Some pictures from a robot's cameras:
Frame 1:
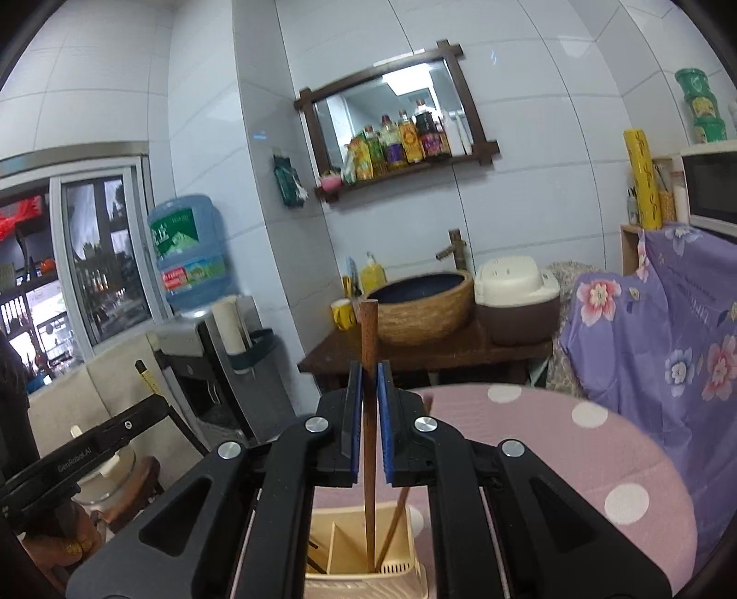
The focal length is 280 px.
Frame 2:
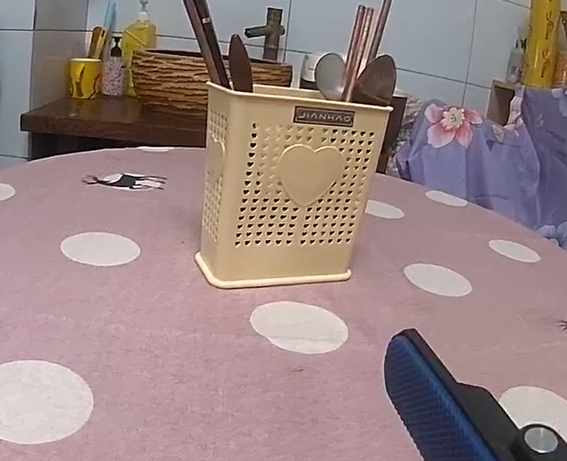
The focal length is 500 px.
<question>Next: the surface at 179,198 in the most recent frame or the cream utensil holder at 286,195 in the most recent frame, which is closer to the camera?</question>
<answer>the cream utensil holder at 286,195 in the most recent frame</answer>
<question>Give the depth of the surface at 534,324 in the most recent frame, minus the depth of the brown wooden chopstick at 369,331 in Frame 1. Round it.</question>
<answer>11 inches</answer>
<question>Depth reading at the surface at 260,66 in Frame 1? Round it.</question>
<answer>approx. 33 inches</answer>
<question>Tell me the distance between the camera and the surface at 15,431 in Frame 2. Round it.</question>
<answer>approx. 8 inches</answer>
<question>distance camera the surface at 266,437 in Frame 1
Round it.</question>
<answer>approx. 37 inches</answer>
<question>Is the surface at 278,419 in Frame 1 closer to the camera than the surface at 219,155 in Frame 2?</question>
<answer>no</answer>
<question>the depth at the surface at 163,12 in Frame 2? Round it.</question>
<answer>approx. 51 inches</answer>
